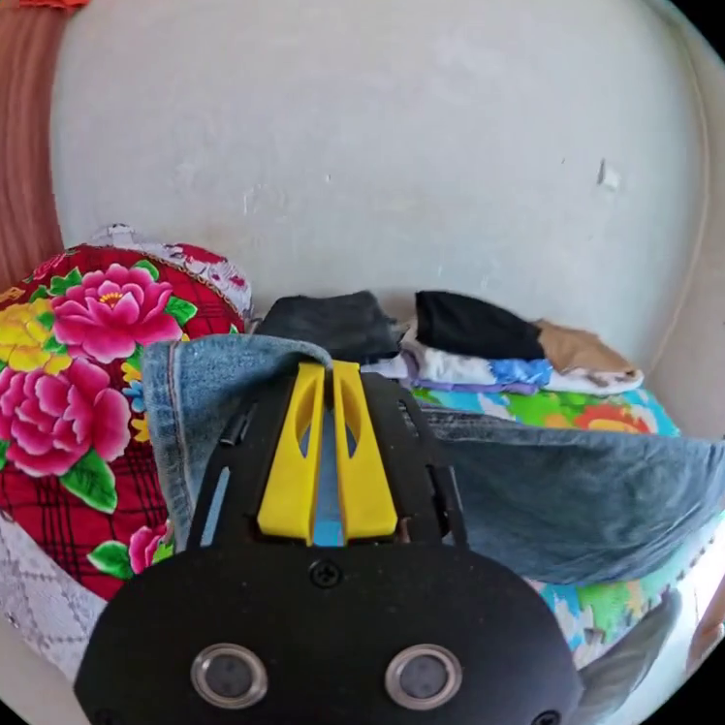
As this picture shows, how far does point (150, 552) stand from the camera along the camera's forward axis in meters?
0.244

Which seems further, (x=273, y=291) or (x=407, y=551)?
(x=273, y=291)

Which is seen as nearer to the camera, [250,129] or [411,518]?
[411,518]

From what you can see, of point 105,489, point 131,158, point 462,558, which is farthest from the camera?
point 131,158

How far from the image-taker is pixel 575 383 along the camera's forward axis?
683mm

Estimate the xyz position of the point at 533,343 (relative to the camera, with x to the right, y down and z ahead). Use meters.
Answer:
(0.451, -0.047, 0.646)

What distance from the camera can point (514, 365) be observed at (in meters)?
0.627

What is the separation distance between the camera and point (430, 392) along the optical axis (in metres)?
0.668

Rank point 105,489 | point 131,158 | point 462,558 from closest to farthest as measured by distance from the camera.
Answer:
point 462,558 → point 105,489 → point 131,158

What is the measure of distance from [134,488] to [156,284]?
1.464ft

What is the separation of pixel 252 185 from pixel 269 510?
851 millimetres

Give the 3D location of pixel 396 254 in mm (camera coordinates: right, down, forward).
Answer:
(111, -334, 810)

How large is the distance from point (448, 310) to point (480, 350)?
0.154m

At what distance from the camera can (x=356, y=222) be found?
2.441 feet

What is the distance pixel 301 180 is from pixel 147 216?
0.533 metres

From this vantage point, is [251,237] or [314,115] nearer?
[314,115]

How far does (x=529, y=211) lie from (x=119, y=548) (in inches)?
48.52

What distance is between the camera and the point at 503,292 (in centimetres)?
89.8

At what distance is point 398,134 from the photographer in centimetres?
59.4

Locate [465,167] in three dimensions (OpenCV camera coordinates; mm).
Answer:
(316, -562, 651)

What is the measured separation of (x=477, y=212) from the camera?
735mm

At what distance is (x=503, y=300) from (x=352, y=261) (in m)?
0.563

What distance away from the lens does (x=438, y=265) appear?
0.837 m
